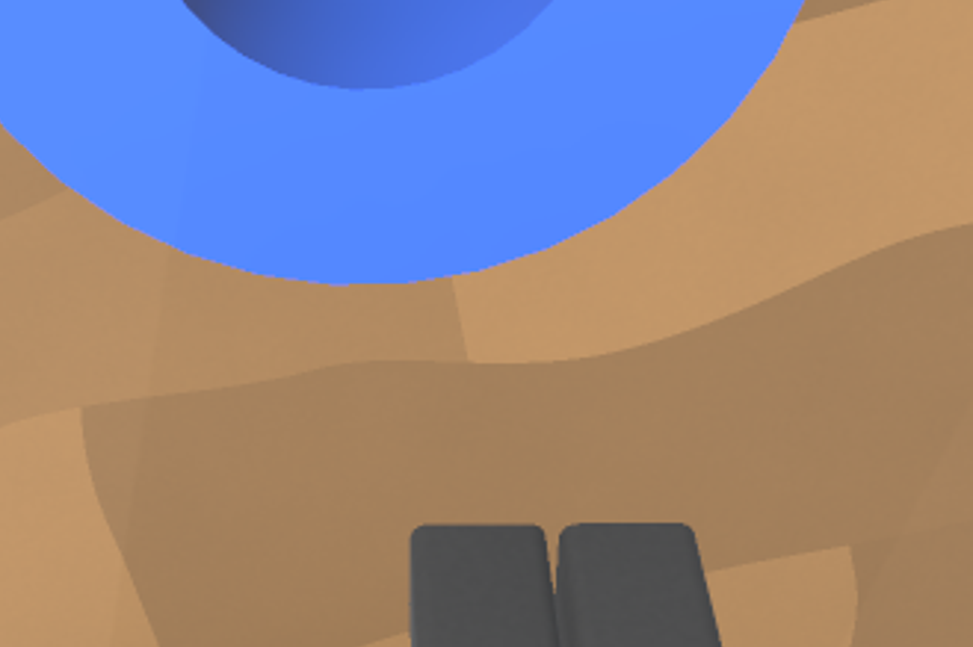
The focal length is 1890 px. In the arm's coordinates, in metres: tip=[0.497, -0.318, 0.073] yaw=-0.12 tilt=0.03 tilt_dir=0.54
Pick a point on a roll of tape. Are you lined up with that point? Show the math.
Roll of tape: pixel (403, 78)
Spot straight below the gripper: (499, 294)
Gap right in the image ≈ -0.010 m
Gap up in the image ≈ 0.029 m
Image right, in the arm's axes = (cos(yaw), sin(yaw)) = (cos(-0.12), sin(-0.12)) = (0.993, -0.120)
Image up, in the arm's axes = (-sin(yaw), cos(yaw)) = (0.120, 0.993)
Move = gap right × image right + gap up × image up = -0.010 × (0.993, -0.120) + 0.029 × (0.120, 0.993) = (-0.006, 0.030) m
Target = tip + move = (0.497, -0.318) + (-0.006, 0.030) = (0.491, -0.288) m
Length of the move = √((-0.006)² + 0.030²) = 0.031 m
Lined up (within 0.02 m)? 0.031 ≥ 0.02, so no
